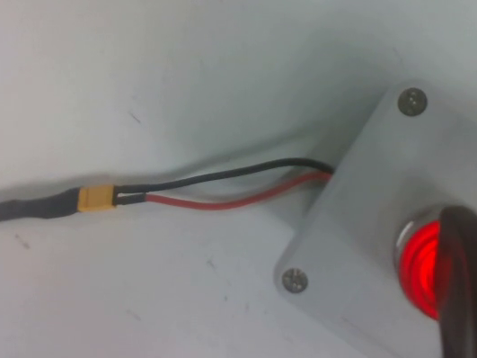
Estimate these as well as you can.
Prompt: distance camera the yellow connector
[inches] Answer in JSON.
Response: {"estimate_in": 9}

